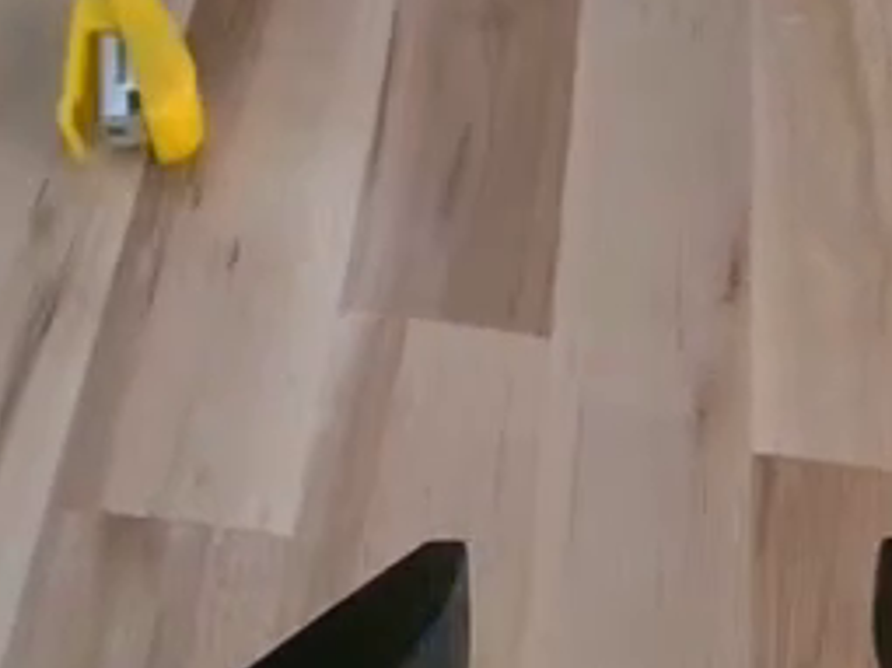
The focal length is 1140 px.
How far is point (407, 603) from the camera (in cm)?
9.0
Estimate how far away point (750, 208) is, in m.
0.265
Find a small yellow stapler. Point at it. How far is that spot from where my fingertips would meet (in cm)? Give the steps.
Where the fingertips would meet: pixel (692, 586), depth ≈ 10.9 cm
Small yellow stapler: pixel (127, 106), depth ≈ 22.7 cm
Ahead = object depth - fingertip depth = 22.7 - 10.9 = 11.8 cm
Right of the fingertips ≈ -10.1 cm
Down from the fingertips ≈ -7.6 cm
Distance = sqrt(ahead^2 + right^2 + down^2) = sqrt(11.8^2 + (-10.1)^2 + (-7.6)^2) = 17.3 cm
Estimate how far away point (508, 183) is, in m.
0.253
